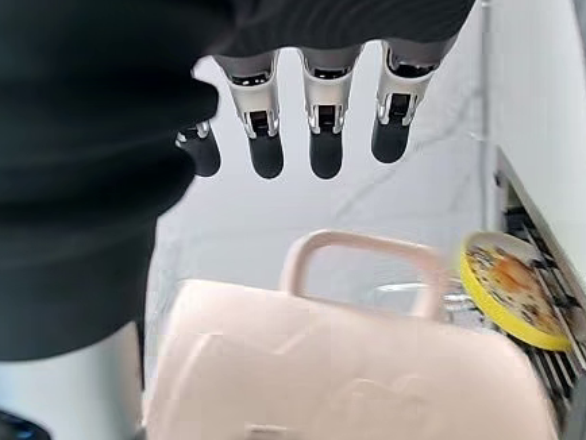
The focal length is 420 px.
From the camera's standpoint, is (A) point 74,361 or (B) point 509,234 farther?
(B) point 509,234

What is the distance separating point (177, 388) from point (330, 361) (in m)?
0.041

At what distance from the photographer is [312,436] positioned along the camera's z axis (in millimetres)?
100

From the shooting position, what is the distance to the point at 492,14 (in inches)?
25.52

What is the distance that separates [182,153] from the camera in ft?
0.217

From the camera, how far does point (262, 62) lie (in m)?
0.135

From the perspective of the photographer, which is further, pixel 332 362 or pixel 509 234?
pixel 509 234

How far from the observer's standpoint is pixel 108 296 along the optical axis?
64 millimetres

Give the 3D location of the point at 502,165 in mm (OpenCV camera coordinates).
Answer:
(325, -85, 646)

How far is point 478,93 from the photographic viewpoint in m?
0.716

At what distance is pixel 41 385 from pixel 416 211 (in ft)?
2.821

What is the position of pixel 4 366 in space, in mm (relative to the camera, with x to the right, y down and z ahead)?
(-41, 21, 62)

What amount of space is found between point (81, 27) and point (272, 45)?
4.8 cm

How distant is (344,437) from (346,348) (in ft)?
0.067

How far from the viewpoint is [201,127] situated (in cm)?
14.9

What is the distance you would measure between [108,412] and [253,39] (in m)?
0.073

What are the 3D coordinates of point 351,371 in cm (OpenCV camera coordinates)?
(1.5, 3.8, 10.4)

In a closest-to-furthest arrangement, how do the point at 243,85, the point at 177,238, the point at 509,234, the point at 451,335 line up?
1. the point at 451,335
2. the point at 243,85
3. the point at 509,234
4. the point at 177,238

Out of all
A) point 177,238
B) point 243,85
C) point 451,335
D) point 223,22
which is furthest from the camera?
point 177,238

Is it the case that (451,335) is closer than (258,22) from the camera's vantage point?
No

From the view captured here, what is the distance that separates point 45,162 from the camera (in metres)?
0.049

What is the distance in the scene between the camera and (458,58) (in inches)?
27.29
